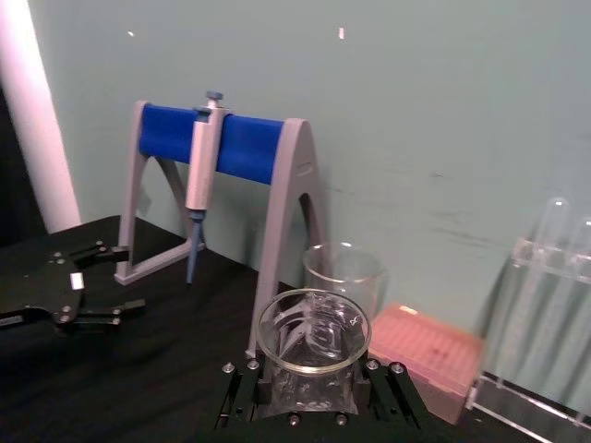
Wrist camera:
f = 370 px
The z-distance from the camera to the surface at (78, 71) is seven hundred ninety-three millimetres.
As the crow flies, the surface at (548, 311) to the surface at (78, 71) is nine hundred forty-six millimetres.
Looking through the camera, the surface at (52, 157) is about nine hundred fifty-six millimetres away.
